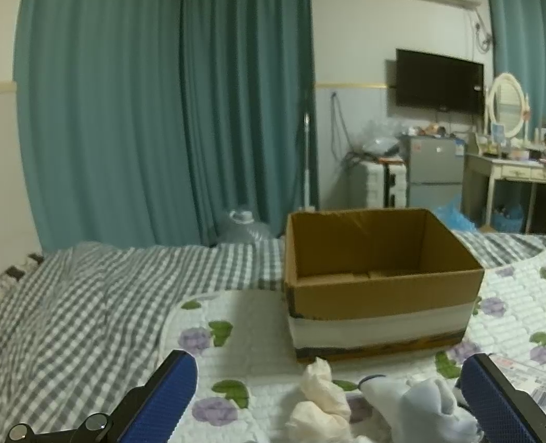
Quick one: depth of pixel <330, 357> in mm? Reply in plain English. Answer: Estimated at 328 mm.
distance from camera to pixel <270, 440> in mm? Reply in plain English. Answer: I'd say 247 mm.
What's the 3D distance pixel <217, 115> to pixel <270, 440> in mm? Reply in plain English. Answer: It comes to 2157 mm.
